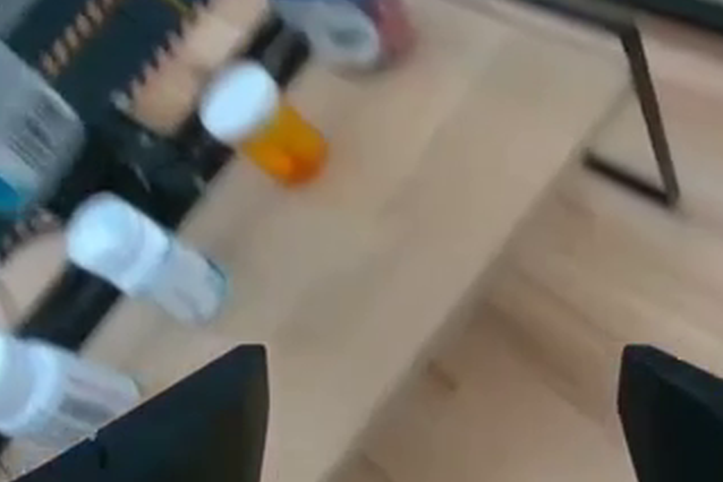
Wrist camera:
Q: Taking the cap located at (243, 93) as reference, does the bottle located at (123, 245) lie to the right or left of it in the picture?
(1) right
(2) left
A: (2) left
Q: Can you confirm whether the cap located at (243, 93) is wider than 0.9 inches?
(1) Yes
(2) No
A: (1) Yes
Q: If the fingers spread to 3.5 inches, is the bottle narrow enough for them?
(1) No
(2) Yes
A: (2) Yes
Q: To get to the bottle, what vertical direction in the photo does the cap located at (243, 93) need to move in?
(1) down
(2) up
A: (1) down
